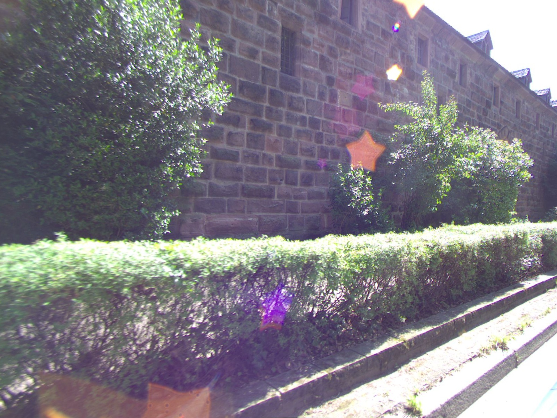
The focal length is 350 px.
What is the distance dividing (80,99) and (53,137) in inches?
24.4

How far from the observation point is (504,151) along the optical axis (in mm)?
14037

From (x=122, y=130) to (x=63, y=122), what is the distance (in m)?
0.79

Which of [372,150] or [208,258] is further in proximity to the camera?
[372,150]

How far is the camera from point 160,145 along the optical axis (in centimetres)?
548

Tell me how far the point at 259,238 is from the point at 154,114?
4.00 m

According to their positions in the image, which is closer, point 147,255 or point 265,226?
point 147,255

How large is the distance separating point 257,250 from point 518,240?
5047mm

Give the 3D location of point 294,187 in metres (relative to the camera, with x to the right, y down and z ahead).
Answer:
(0.46, -0.58, 9.58)

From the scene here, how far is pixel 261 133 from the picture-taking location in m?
8.84

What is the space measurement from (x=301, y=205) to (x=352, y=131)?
122 inches

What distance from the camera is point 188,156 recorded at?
20.9 ft

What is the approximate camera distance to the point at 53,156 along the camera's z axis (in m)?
4.66

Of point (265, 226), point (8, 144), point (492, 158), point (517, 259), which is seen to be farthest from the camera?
point (492, 158)

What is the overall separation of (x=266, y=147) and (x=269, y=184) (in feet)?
3.04

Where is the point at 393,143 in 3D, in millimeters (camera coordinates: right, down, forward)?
(4199, -2312, 12431)

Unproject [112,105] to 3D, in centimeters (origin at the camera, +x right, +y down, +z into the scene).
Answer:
(-235, -142, 501)

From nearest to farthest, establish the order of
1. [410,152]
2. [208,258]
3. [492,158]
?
1. [208,258]
2. [410,152]
3. [492,158]

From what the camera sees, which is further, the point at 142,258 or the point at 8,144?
the point at 142,258

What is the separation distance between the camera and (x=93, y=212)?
17.2 feet

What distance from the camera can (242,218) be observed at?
853cm

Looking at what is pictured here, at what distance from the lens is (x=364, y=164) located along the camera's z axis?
10.6 metres

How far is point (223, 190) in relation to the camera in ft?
26.8
